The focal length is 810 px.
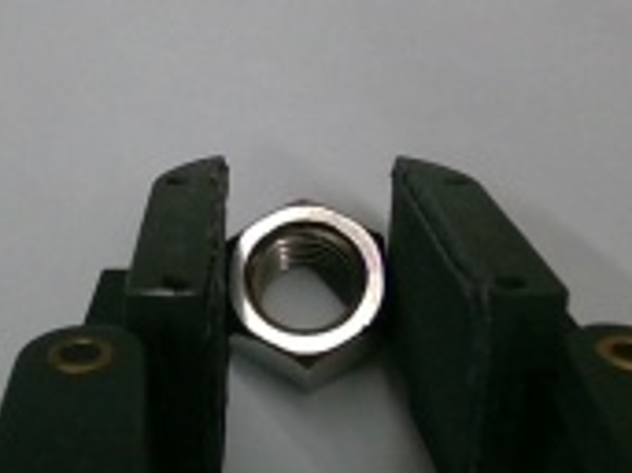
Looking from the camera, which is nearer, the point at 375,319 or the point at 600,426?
the point at 600,426

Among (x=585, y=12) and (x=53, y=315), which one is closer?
(x=53, y=315)

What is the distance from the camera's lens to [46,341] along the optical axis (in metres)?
0.067

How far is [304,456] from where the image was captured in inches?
4.08

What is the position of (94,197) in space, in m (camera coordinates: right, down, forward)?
(-0.034, -0.006, 0.121)

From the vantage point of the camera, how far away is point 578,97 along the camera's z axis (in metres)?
0.126

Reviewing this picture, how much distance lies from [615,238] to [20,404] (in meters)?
0.085

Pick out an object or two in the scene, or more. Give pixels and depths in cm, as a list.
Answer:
- steel hex nut [304,290]: 9.8 cm

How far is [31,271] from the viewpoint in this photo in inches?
4.55

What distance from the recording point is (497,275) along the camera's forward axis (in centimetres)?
7.2

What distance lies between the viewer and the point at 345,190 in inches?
4.73

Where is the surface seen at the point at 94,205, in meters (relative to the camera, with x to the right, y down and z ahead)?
(-0.034, -0.005, 0.120)

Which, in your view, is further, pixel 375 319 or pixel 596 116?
pixel 596 116

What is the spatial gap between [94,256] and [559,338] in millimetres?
70

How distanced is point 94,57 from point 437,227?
0.255 ft

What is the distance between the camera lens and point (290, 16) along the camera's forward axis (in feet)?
0.442

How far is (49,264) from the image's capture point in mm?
116

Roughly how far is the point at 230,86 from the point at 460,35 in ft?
0.126
